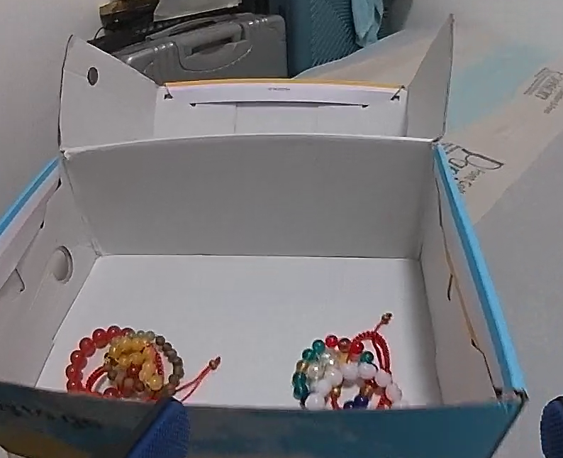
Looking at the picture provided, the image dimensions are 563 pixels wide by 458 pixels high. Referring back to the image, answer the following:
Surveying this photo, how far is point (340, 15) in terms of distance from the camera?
1071 mm

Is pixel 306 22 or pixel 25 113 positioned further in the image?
pixel 306 22

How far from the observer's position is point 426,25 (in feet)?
4.018

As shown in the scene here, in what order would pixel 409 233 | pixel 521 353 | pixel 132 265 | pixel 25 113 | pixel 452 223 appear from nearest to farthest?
1. pixel 452 223
2. pixel 521 353
3. pixel 409 233
4. pixel 132 265
5. pixel 25 113

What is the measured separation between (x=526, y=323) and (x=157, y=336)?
0.299 metres

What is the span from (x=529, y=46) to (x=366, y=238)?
1.031m

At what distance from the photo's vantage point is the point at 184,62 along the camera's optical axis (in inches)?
31.99

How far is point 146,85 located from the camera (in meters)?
0.548

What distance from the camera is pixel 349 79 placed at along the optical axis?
2.846 feet

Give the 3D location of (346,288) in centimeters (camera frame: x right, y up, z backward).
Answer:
(5.5, -5.0, -36.6)

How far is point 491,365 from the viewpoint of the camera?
174 millimetres

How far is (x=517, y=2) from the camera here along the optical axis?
0.993 m

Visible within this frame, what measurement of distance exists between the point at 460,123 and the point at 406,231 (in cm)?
41.7

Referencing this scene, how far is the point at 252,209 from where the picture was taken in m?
0.381

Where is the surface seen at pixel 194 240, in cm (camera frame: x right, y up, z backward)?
(-8.3, -0.9, -40.9)

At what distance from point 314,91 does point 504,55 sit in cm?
73.1

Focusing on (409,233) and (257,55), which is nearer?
(409,233)

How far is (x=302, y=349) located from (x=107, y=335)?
163 millimetres

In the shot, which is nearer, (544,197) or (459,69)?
(544,197)

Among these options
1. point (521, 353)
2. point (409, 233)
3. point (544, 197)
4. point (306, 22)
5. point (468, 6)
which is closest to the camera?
point (521, 353)

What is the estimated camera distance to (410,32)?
1.151m

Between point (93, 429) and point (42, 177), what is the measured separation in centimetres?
23.6

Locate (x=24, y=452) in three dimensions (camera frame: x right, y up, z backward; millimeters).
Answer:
(-196, -148, -247)
